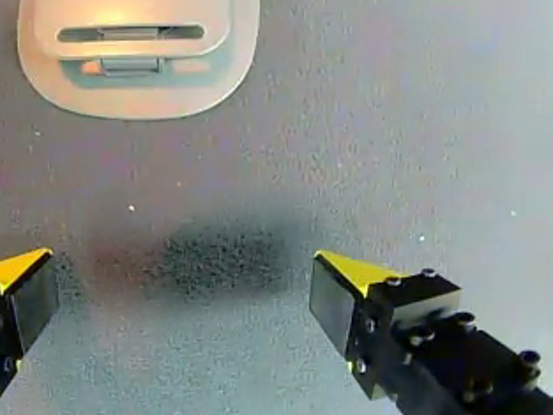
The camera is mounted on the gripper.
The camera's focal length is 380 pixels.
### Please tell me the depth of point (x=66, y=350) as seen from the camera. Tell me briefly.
Approximately 4.5 inches.

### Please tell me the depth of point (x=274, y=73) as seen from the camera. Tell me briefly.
Approximately 4.7 inches.

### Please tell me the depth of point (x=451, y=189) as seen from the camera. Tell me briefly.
Approximately 5.7 inches.

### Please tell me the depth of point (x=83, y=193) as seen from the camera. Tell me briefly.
Approximately 4.3 inches.

